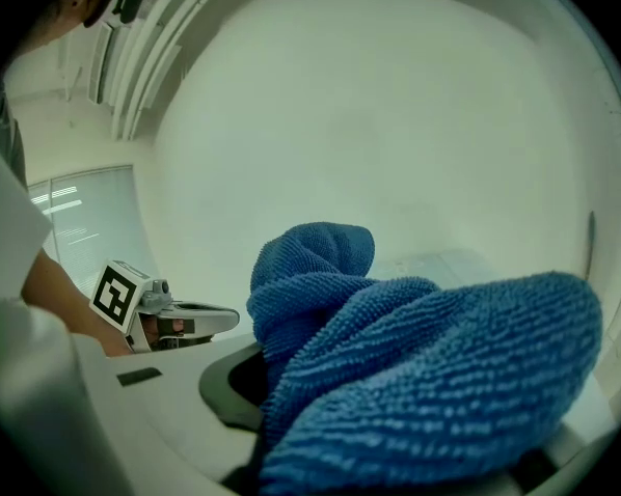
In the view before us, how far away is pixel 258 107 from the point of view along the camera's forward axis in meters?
0.572

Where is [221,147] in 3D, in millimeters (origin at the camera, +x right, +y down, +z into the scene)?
(-502, -565, 725)

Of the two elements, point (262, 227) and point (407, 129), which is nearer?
point (407, 129)

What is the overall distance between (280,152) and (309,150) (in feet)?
0.465

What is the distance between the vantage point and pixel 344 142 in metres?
0.488

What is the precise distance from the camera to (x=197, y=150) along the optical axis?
0.822 metres

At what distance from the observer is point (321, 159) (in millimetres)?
546

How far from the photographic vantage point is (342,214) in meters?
0.582

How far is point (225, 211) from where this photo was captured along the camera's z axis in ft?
2.759

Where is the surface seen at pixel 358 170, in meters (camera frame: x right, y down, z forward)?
(0.169, -0.271, 0.502)

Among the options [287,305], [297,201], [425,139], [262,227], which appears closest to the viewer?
[287,305]

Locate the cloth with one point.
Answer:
(414, 364)

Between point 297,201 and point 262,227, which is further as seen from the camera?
point 262,227

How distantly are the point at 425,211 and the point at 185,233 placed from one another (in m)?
1.425

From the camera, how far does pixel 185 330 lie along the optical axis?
0.489 ft

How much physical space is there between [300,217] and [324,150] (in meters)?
0.287

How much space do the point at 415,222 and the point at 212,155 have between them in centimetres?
110.3

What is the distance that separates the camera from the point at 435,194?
16.17 inches
